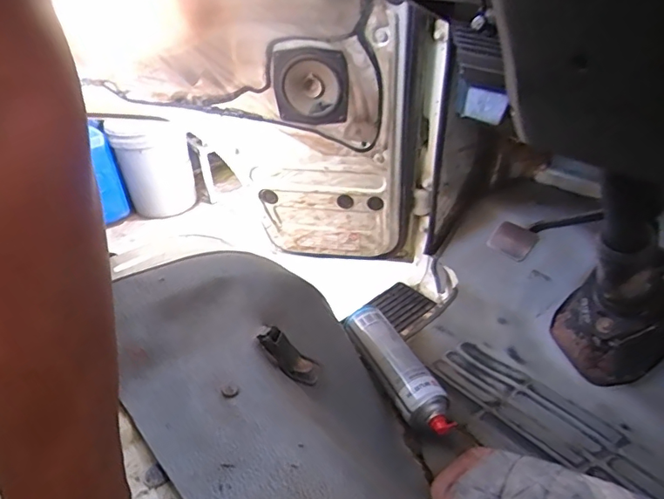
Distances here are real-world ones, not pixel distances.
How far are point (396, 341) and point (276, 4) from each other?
1.707ft

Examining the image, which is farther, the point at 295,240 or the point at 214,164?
the point at 214,164

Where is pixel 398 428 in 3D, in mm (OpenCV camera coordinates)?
(88, 236, 651)

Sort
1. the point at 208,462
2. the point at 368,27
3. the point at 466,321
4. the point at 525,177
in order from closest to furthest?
1. the point at 208,462
2. the point at 368,27
3. the point at 466,321
4. the point at 525,177

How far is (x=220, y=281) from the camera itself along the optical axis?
536 millimetres

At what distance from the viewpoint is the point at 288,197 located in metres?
0.945

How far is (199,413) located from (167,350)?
8.3 centimetres

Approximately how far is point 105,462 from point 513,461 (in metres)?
0.491

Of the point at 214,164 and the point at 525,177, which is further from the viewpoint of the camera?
the point at 214,164

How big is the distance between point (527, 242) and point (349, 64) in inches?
14.75

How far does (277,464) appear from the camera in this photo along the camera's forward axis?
0.371 meters

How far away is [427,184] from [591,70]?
0.612m

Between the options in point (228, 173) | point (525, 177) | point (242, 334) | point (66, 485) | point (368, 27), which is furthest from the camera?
point (228, 173)

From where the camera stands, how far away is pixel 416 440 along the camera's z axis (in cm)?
63.8

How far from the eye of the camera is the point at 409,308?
92.3cm

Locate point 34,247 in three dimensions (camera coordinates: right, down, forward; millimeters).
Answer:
(-116, -1, 192)

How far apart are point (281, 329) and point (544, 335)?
447 mm

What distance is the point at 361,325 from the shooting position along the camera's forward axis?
0.743m

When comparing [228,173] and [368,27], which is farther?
[228,173]

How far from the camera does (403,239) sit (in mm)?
1009

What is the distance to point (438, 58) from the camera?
687 mm

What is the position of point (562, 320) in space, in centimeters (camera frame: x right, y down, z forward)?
(34.5, 10.6, 74.1)

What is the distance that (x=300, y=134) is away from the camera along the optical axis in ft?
2.829
